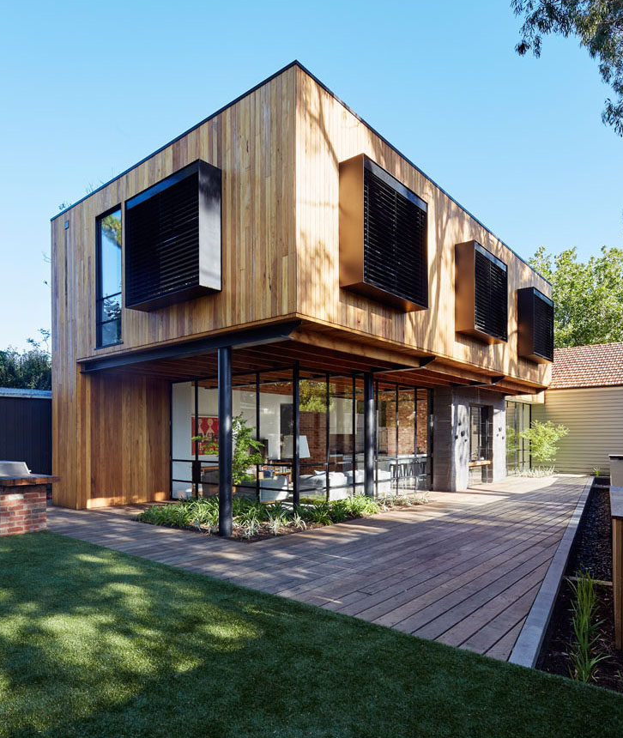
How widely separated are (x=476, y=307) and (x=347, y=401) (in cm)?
321

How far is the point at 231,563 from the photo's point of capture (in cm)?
599

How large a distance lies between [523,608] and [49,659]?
11.9 feet

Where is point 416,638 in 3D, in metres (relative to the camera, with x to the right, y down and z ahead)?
(0.75, 1.93, 3.83)

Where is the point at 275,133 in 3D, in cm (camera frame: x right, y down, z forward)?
(-45, -300, 665)

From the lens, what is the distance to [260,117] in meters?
6.87

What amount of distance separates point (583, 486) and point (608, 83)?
9700 millimetres

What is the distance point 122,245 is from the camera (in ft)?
29.9

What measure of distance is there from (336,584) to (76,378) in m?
6.92

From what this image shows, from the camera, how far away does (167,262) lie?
25.0ft

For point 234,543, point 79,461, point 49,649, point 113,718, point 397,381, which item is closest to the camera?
point 113,718

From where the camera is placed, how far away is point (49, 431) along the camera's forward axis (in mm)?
11325

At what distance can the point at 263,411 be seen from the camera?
9.71m

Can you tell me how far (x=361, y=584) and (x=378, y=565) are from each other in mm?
780

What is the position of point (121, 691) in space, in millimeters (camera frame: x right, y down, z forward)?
(-1068, 1810, 3024)

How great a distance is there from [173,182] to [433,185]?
15.3ft

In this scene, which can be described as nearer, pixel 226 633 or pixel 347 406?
pixel 226 633

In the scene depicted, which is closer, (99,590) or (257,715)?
(257,715)

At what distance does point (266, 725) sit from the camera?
2.68m

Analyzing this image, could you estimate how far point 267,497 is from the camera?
934 cm

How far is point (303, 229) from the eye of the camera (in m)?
6.44

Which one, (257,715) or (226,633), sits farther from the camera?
(226,633)

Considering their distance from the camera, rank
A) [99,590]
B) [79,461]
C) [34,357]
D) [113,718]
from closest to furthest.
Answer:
[113,718], [99,590], [79,461], [34,357]
